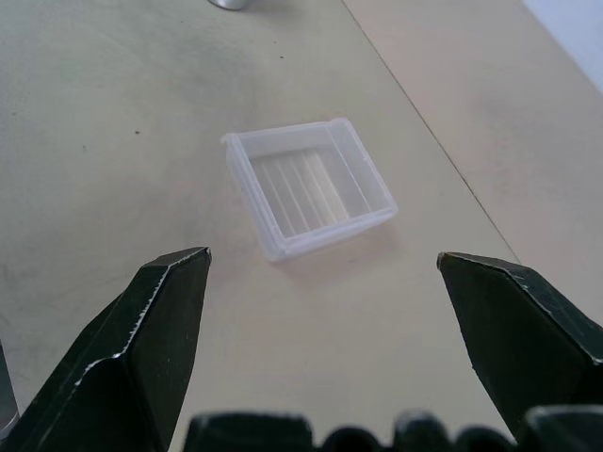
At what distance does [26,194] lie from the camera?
23.9cm

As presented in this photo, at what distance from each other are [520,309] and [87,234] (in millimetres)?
248

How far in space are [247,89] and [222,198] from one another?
11.9 cm

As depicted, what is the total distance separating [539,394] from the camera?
66 millimetres

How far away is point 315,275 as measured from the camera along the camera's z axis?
0.284m

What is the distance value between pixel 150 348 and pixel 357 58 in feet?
1.413

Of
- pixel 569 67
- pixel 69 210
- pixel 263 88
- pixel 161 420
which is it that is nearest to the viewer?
pixel 161 420

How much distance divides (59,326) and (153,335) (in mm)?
191

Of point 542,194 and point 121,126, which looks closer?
point 121,126

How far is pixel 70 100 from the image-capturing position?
280 millimetres

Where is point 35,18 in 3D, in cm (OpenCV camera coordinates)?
(-21.3, -16.6, 30.3)

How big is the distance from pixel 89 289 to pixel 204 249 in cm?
16.5

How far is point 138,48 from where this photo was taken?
325 millimetres

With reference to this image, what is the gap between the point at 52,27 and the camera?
0.305 metres

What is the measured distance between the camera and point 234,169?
0.990ft

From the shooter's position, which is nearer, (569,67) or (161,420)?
(161,420)

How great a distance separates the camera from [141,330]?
6.2 cm

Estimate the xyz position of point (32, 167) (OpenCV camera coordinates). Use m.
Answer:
(-0.177, -0.037, 0.248)

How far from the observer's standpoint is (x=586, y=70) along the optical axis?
2.120ft

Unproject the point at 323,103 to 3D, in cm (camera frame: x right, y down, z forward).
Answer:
(2.7, -11.9, 37.2)

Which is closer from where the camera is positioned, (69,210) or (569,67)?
(69,210)

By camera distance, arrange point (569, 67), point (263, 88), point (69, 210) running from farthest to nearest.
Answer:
1. point (569, 67)
2. point (263, 88)
3. point (69, 210)

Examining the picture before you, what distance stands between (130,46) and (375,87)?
0.250 m
